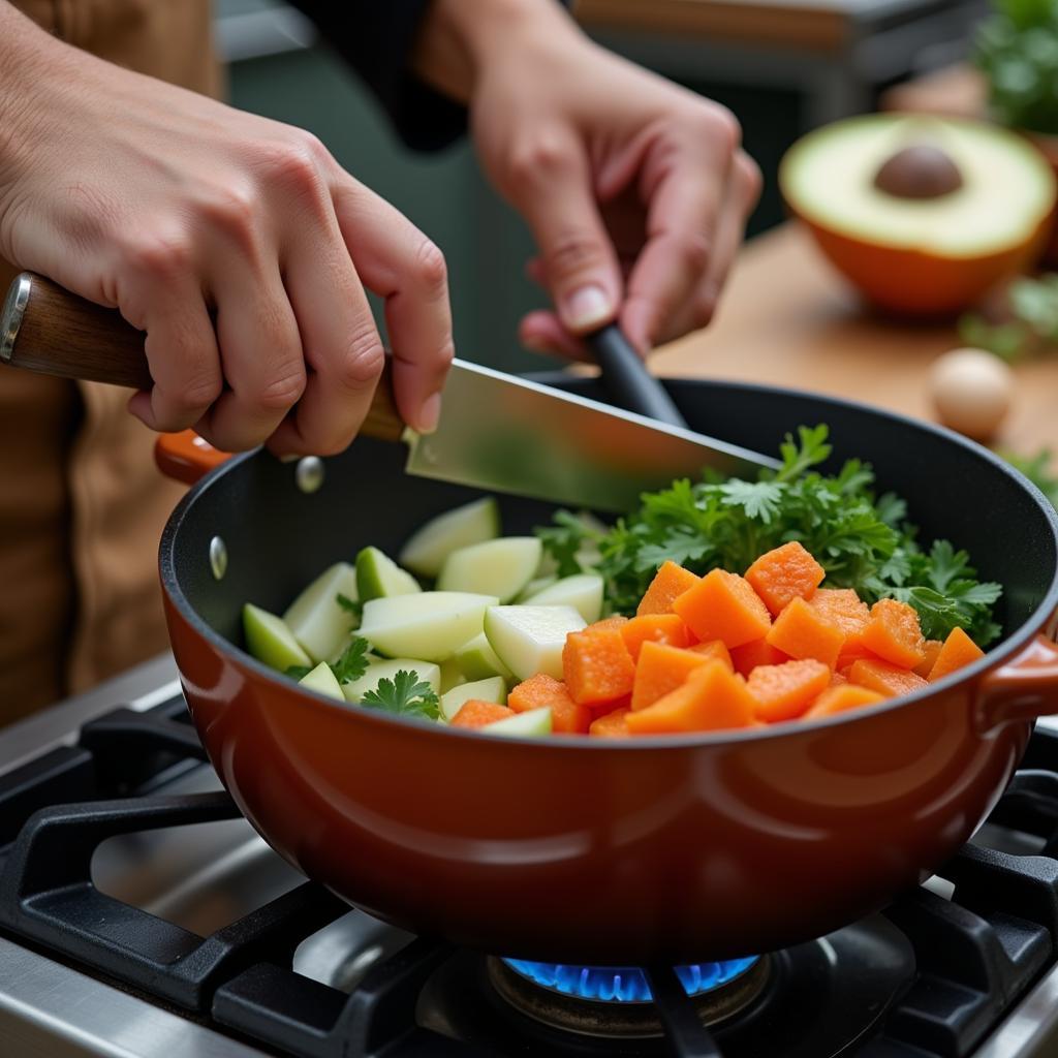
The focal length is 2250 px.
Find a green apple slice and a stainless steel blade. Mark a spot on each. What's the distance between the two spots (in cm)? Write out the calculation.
Green apple slice: pixel (425, 623), depth: about 73.8 cm
Stainless steel blade: pixel (559, 445), depth: about 81.2 cm
Offset across the image: about 7.6 cm
Depth offset = 81.2 - 73.8 = 7.4 cm
Straight-line distance = sqrt(offset across the image^2 + depth offset^2) = sqrt(7.6^2 + 7.4^2) = 10.6 cm
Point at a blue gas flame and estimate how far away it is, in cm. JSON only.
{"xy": [626, 978], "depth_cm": 66.4}
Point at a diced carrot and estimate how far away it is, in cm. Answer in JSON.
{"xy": [698, 705], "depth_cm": 61.2}
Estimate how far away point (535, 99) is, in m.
0.958
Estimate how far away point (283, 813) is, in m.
0.639
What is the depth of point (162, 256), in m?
0.655
